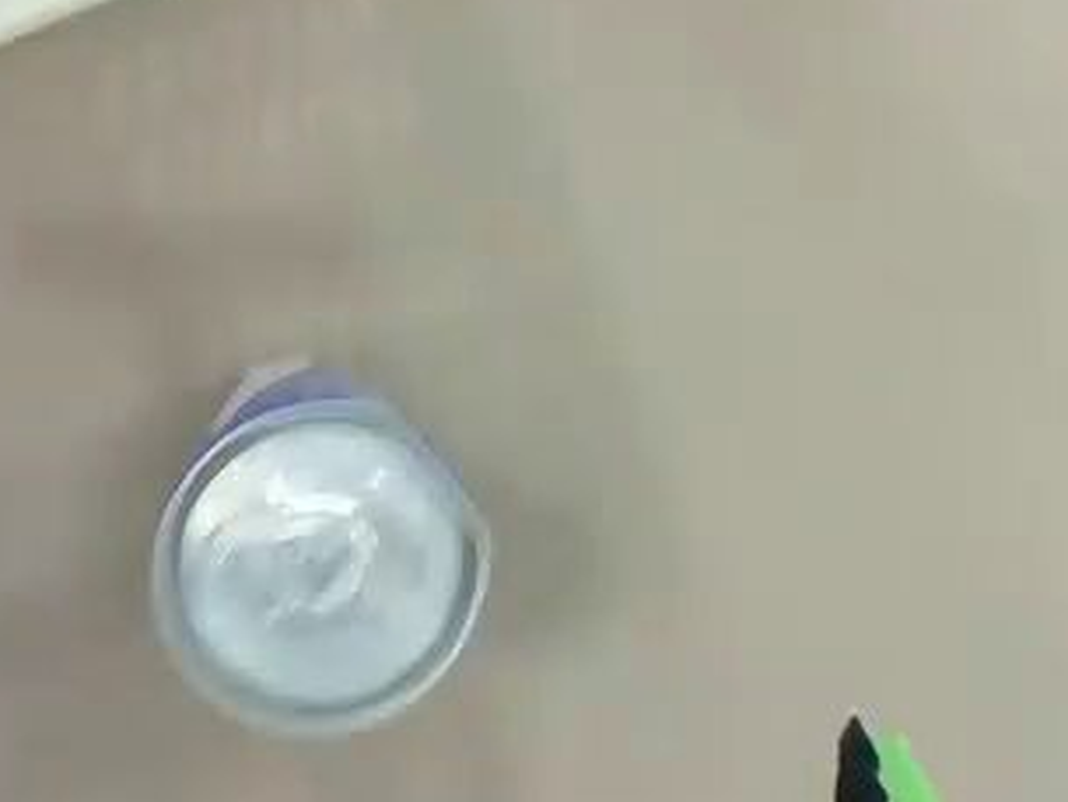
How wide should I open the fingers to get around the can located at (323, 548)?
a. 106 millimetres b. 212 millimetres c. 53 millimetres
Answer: c.
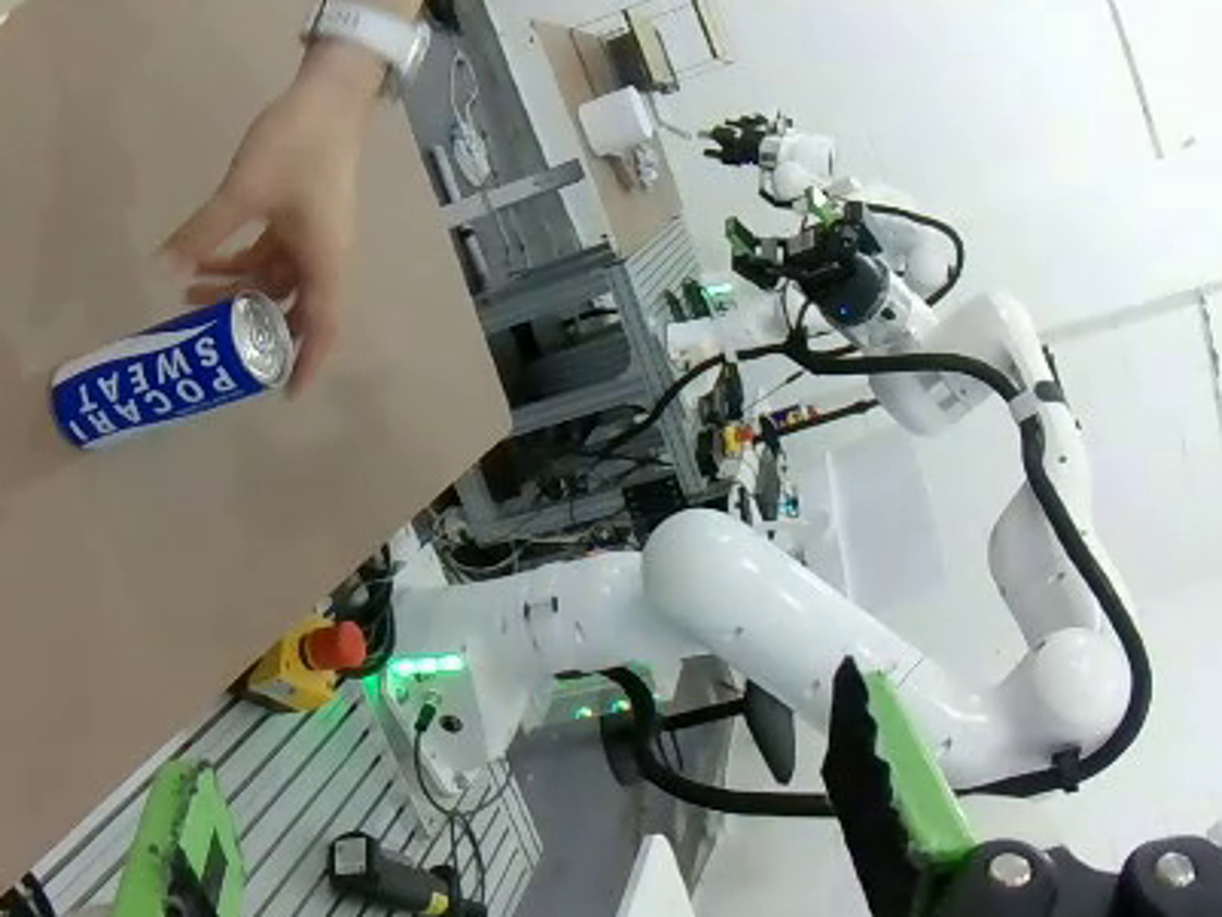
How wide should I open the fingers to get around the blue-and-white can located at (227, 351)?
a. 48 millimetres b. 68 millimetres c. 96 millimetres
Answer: a.
